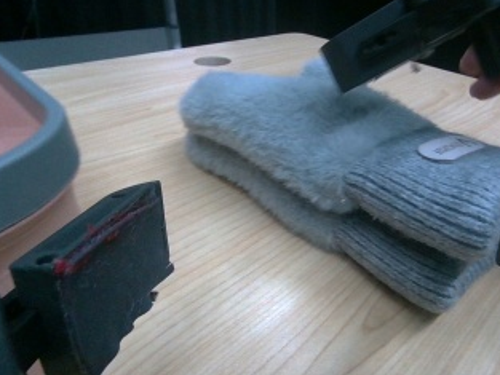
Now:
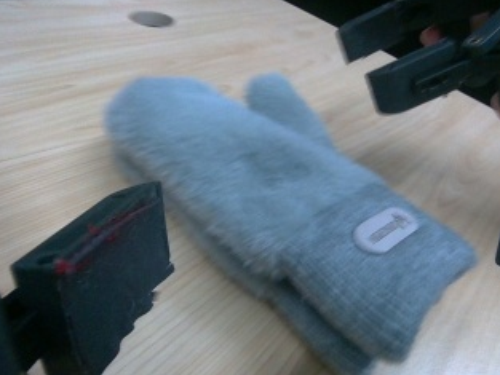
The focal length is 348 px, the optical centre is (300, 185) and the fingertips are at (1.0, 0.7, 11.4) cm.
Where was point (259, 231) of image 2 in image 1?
[325, 164]
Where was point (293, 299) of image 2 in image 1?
[364, 232]
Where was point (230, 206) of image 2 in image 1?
[296, 149]
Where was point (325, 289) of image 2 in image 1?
[396, 194]
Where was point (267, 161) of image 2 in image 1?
[327, 110]
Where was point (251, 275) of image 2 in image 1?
[320, 215]
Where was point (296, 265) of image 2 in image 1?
[364, 182]
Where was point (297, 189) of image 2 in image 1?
[358, 127]
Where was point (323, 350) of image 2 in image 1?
[401, 278]
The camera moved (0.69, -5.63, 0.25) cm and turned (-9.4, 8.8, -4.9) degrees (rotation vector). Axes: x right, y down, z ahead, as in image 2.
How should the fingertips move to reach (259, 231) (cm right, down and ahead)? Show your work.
Same point in image 1: (325, 164)
Lens distortion: small
With the camera's turn undone = (325, 164) rotated by (9.4, -8.8, 4.9) degrees = (276, 106)
Shift in y = 106 - 231 = -125 px
Pixels from centre = 106 - 185 = -79 px
Depth = (focal length × move down - pixels from centre × move ahead) / shift = (348 × (-5.63) - (-79) × 0.25) / (-125) = (-1959.24 - (-19.75)) / (-125) = -1939.49 / (-125) = 15.5 cm
Right of the camera = (x - centre x) × depth / focal length = (259 - 300) × 15.5 / 348 = -1.8 cm
Down from the camera = (y - centre y) × depth / focal length = (231 - 185) × 15.5 / 348 = 2.0 cm
Offset = (right, down, depth) - fingertips = (-1.8, 2.0, 15.5) - (1.0, 0.7, 11.4) = (-2.8, 1.3, 4.1) cm
Is that point where the fingertips would close? no
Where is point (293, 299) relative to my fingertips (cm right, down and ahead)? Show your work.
Same point in image 1: (364, 232)
Lens distortion: small
With the camera's turn undone = (364, 232) rotated by (9.4, -8.8, 4.9) degrees = (308, 177)
Shift in y = 177 - 299 = -122 px
Pixels from centre = 177 - 185 = -8 px
Depth = (focal length × move down - pixels from centre × move ahead) / shift = (348 × (-5.63) - (-8) × 0.25) / (-122) = (-1959.24 - (-2)) / (-122) = -1957.24 / (-122) = 16.0 cm
Right of the camera = (x - centre x) × depth / focal length = (293 - 300) × 16.0 / 348 = -0.3 cm
Down from the camera = (y - centre y) × depth / focal length = (299 - 185) × 16.0 / 348 = 5.2 cm
Offset = (right, down, depth) - fingertips = (-0.3, 5.2, 16.0) - (1.0, 0.7, 11.4) = (-1.3, 4.5, 4.6) cm
Is that point where the fingertips would close? no
